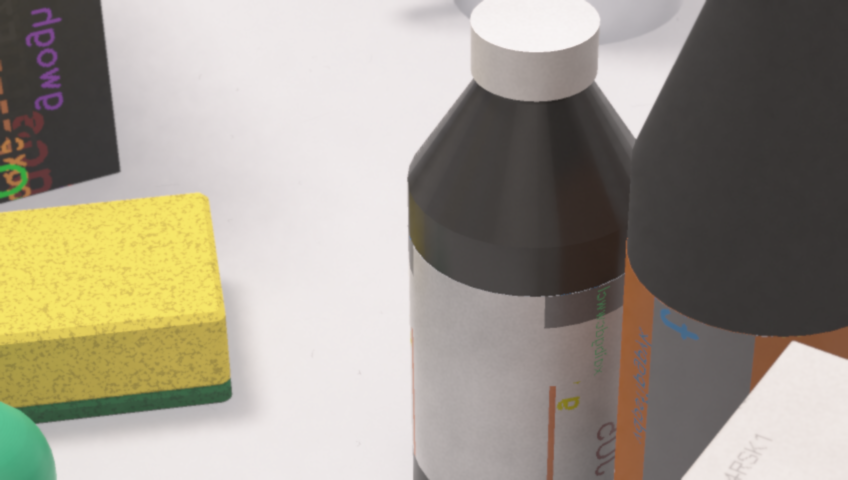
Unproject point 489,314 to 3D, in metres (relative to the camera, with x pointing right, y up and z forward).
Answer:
(0.016, -0.018, 0.490)

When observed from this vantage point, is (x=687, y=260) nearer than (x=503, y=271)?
Yes

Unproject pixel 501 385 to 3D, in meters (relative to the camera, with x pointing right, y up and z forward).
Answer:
(0.019, -0.035, 0.502)

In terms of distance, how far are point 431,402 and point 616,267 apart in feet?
0.211

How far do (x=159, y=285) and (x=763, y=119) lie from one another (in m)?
0.229

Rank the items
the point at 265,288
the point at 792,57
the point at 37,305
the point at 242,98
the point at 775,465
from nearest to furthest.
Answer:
the point at 775,465
the point at 792,57
the point at 37,305
the point at 265,288
the point at 242,98

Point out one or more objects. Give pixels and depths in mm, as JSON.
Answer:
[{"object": "bottle", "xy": [520, 256], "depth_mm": 479}]

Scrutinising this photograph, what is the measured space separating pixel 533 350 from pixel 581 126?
56 mm

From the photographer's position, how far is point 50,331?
564 mm

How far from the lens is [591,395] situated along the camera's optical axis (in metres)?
0.507

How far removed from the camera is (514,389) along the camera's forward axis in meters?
0.502

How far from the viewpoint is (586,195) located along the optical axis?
1.570 ft

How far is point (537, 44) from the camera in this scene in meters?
0.467

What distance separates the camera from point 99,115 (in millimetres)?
670

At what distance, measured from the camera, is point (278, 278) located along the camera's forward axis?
25.05 inches

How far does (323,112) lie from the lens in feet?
2.349

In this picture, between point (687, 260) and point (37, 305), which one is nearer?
point (687, 260)

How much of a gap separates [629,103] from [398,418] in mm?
187
